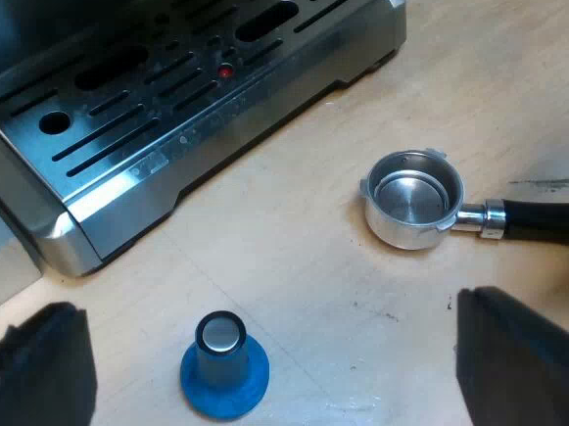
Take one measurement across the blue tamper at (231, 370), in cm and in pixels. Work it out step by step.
Actual size ≈ 5.0 cm
Endpoints: (187, 349), (267, 387)
Apparent size = √((267 - 187)² + (387 - 349)²) = 89 px
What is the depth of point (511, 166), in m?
0.430
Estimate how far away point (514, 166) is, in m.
0.430
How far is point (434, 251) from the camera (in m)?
0.390
